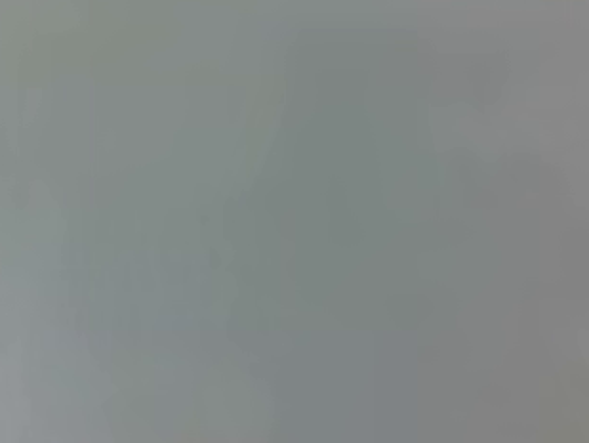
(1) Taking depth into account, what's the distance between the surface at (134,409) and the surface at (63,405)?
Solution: 21 mm.
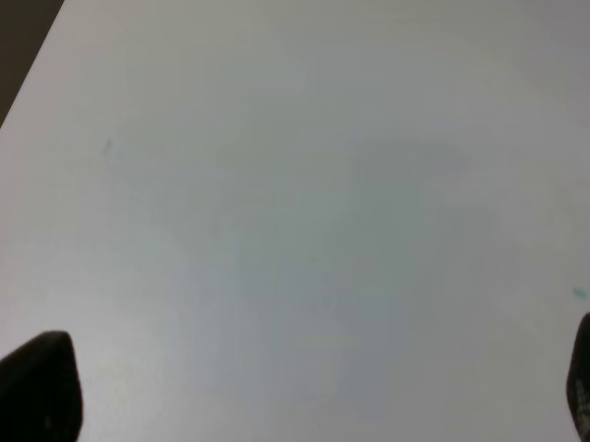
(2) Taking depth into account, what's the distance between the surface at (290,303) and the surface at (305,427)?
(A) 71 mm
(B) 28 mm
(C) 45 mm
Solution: A
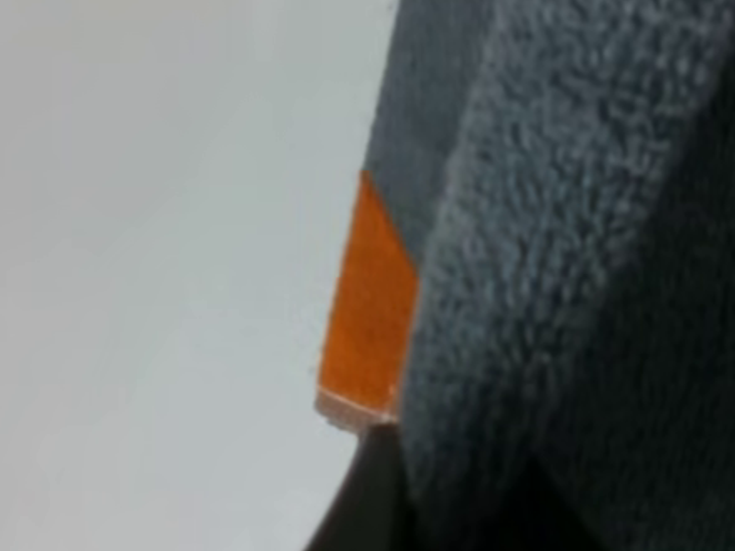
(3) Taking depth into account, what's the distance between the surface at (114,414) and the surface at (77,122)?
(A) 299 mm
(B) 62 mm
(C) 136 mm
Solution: B
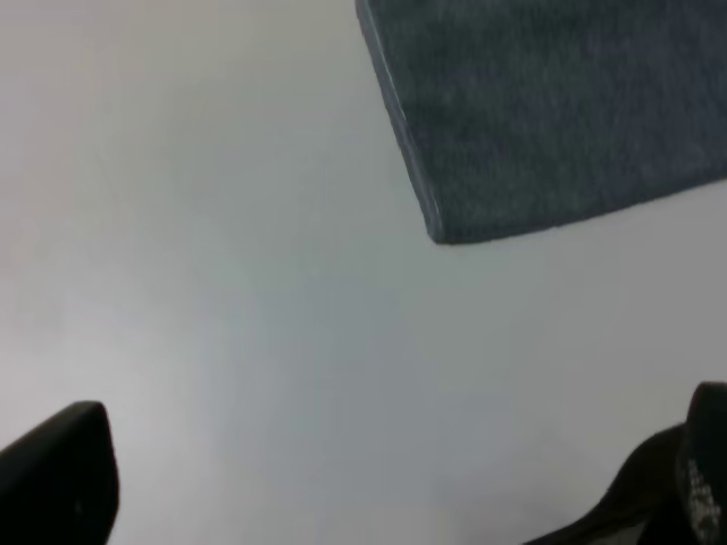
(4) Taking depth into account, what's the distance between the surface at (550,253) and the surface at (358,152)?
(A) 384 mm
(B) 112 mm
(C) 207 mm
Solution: B
